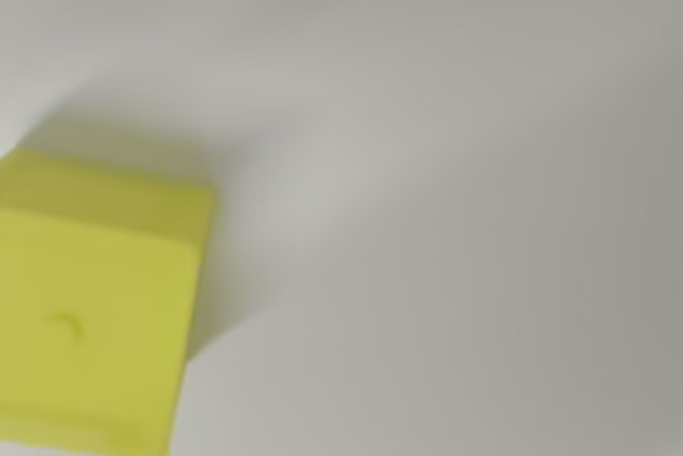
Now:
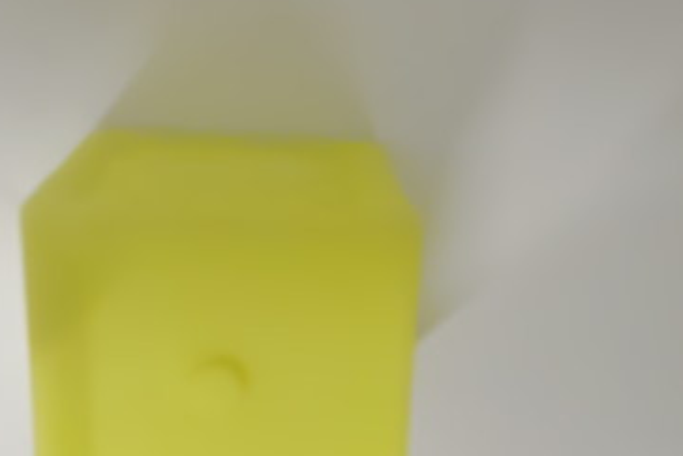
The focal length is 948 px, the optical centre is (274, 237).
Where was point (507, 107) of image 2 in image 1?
[303, 177]
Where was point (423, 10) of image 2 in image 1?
[252, 103]
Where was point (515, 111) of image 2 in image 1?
[308, 181]
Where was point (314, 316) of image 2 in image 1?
[127, 296]
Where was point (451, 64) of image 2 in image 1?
[268, 142]
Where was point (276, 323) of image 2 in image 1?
[103, 298]
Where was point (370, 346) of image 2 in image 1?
[161, 320]
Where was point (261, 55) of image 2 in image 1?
[138, 115]
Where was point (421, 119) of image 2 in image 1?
[243, 176]
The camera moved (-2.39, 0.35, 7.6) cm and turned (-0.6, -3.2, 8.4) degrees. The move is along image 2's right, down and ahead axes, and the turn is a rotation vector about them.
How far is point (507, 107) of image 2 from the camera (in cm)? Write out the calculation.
In image 1: (303, 177)
Lens distortion: small
With the camera's turn undone = (303, 177) rotated by (0.6, 3.2, -8.4) degrees = (346, 159)
Disparity in x = 346 − 507 = -161 px
Pixels from centre = 346 − 274 = 72 px
Depth = (focal length × move right − pixels from centre × move ahead) ÷ disparity = (948 × (-2.39) − 72 × 7.6) ÷ (-161) = (-2265.72 − 547.2) ÷ (-161) = -2812.92 ÷ (-161) = 17.5 cm
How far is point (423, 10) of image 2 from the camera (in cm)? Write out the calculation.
In image 1: (252, 103)
Lens distortion: small
With the camera's turn undone = (252, 103) rotated by (0.6, 3.2, -8.4) degrees = (285, 94)
Disparity in x = 285 − 423 = -138 px
Pixels from centre = 285 − 274 = 11 px
Depth = (focal length × move right − pixels from centre × move ahead) ÷ disparity = (948 × (-2.39) − 11 × 7.6) ÷ (-138) = (-2265.72 − 83.6) ÷ (-138) = -2349.32 ÷ (-138) = 17.0 cm
